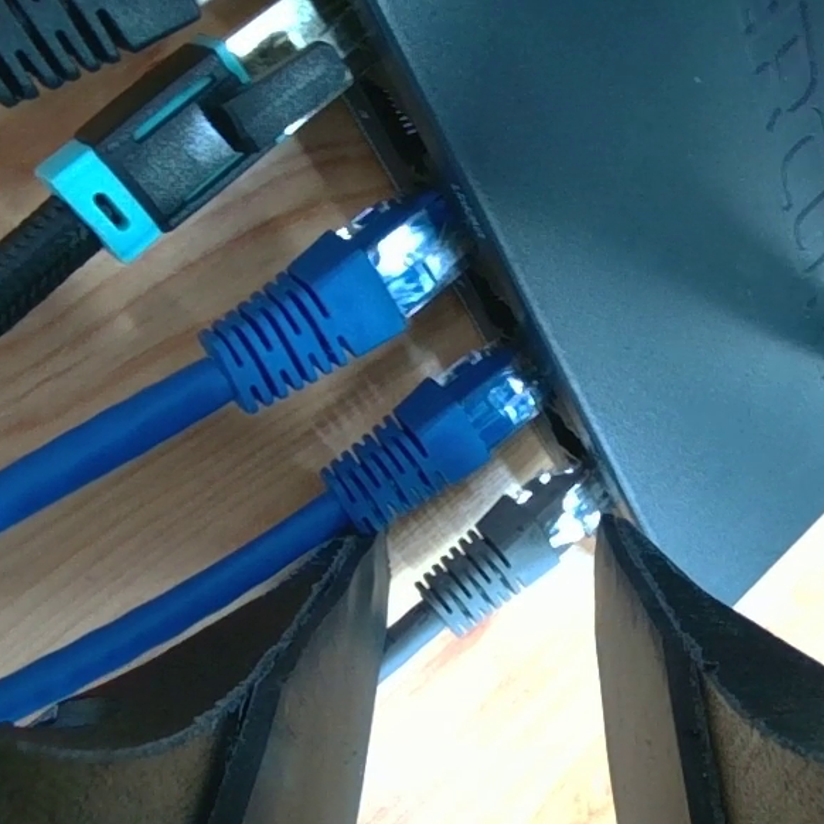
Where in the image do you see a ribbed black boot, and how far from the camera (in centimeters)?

x=31, y=2, 8 cm

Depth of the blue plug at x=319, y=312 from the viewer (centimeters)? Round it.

11

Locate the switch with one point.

x=701, y=163

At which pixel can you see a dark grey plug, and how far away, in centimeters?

x=497, y=567, 15 cm

